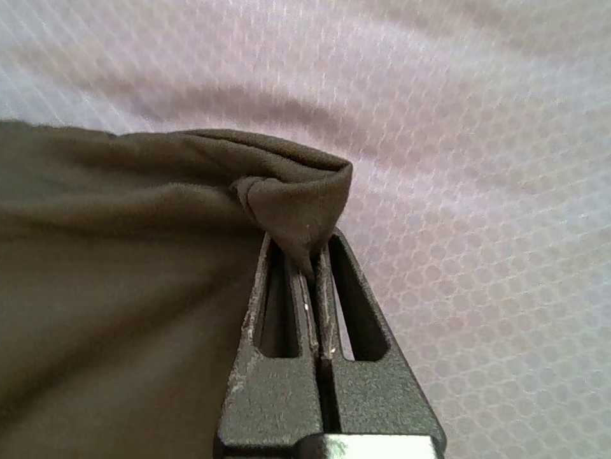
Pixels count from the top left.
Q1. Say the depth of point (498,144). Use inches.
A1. 7.1

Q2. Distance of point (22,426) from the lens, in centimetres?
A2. 13.3

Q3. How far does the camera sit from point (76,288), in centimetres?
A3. 14.0

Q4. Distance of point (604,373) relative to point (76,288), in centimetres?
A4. 20.2

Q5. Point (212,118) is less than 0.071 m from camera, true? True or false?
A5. False

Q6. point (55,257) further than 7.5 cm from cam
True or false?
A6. True

